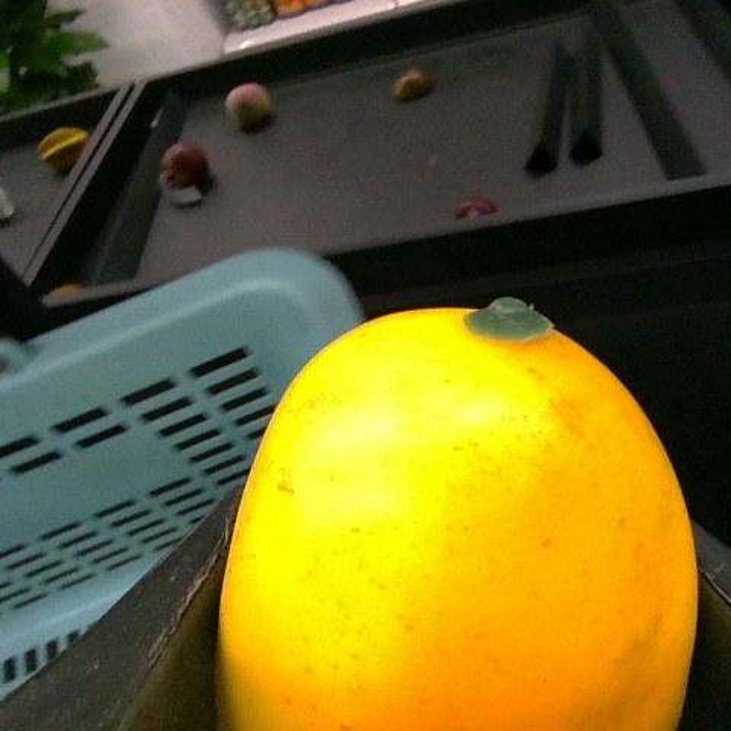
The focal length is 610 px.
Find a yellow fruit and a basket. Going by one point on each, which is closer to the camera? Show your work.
Yellow fruit: at (462, 547), depth ≈ 6.1 cm
Basket: at (70, 453), depth ≈ 25.8 cm
Compare the depths: 6.1 < 25.8
Answer: yellow fruit
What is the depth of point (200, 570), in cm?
7.2
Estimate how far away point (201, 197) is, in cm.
106.9
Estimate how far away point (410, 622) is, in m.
0.060
